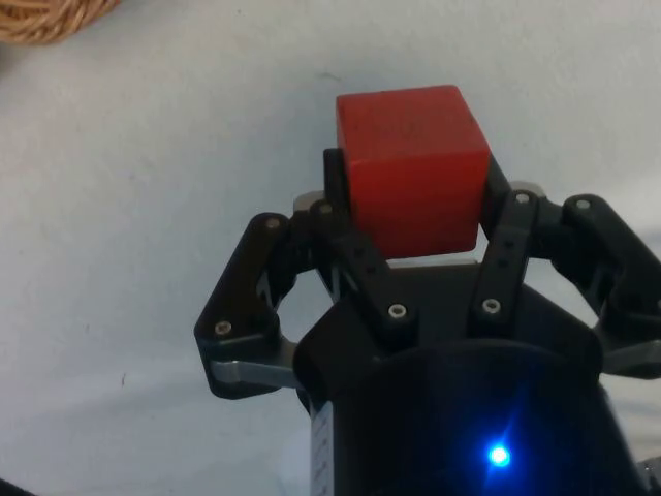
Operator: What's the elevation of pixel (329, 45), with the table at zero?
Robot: 0.0 centimeters
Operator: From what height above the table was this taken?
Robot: 35.3 centimeters
